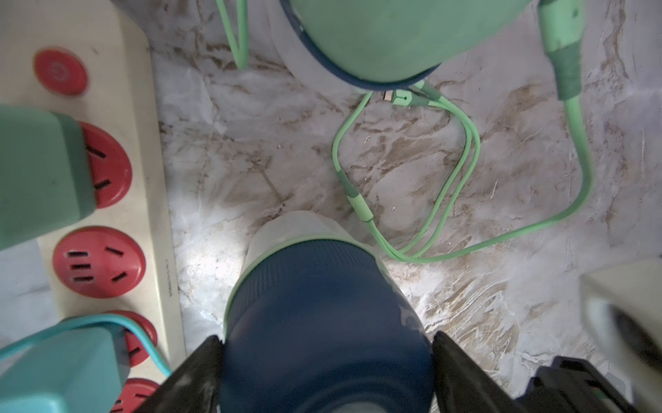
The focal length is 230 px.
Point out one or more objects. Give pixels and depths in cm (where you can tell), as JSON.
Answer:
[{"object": "green adapter", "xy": [39, 175]}, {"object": "teal adapter", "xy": [61, 372], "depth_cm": 8.8}, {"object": "mint green grinder", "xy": [376, 36], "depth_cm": 6.7}]

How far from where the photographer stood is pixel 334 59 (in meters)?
0.09

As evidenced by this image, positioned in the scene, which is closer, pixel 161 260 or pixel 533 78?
pixel 161 260

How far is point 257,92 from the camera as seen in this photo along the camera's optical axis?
142mm

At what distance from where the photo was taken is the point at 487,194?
221 millimetres

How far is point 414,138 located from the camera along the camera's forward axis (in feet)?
0.60

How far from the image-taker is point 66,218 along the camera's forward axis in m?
0.09

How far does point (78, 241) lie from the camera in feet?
0.36

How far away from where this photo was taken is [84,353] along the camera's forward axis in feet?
0.32

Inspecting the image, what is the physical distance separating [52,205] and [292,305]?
0.307ft

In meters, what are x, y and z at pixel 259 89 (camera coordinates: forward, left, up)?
(0.141, 0.041, 0.071)

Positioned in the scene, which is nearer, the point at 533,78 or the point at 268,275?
the point at 268,275

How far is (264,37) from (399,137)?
4.32 inches

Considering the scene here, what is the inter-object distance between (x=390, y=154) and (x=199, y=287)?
167 millimetres

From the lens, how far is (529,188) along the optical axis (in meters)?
0.24

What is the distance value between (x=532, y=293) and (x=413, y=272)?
0.632 ft

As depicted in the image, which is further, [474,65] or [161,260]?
[474,65]

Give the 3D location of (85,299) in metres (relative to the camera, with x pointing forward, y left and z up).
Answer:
(0.119, 0.124, -0.041)
